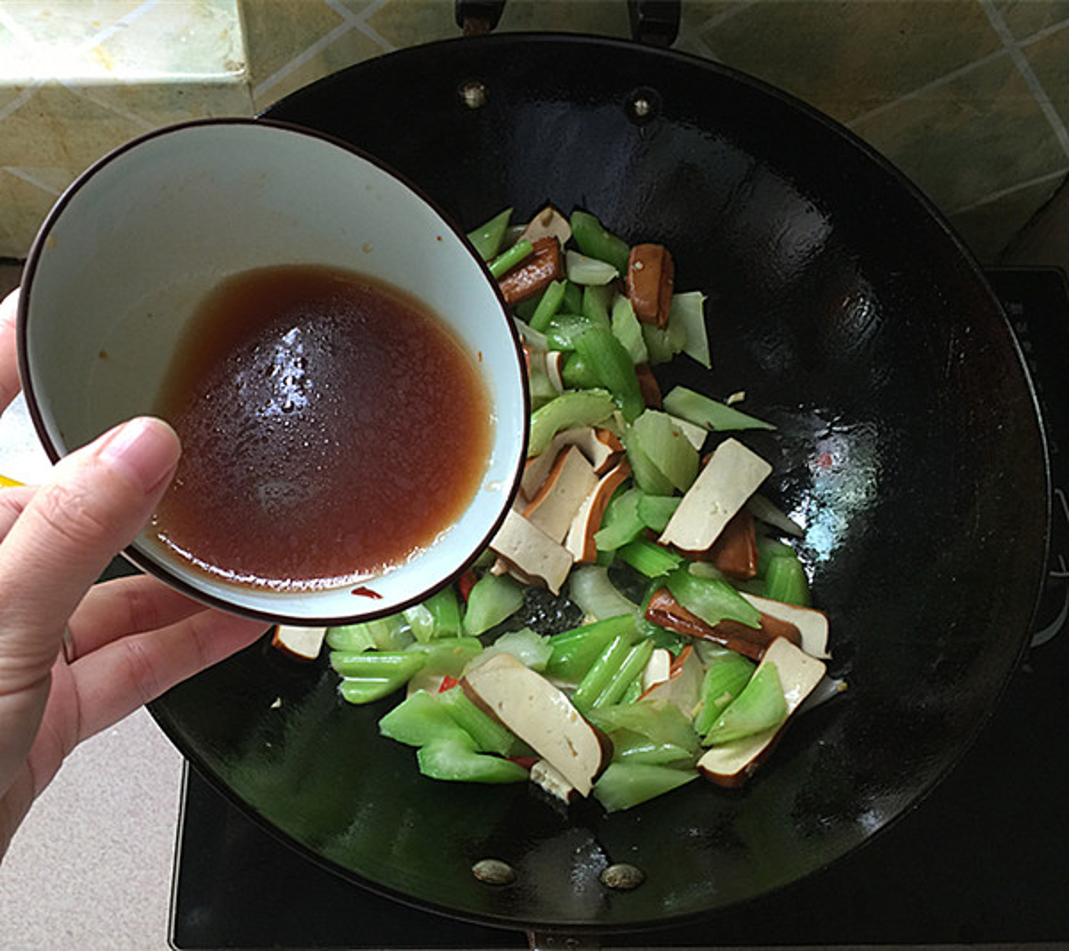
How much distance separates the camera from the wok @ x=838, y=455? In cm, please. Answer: 59.1
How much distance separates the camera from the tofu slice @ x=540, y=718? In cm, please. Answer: 53.4
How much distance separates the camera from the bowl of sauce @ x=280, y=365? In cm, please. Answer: 43.5
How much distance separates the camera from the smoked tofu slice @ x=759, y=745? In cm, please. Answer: 53.5
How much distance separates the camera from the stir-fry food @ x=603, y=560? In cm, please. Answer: 57.7
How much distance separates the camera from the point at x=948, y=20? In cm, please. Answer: 56.5
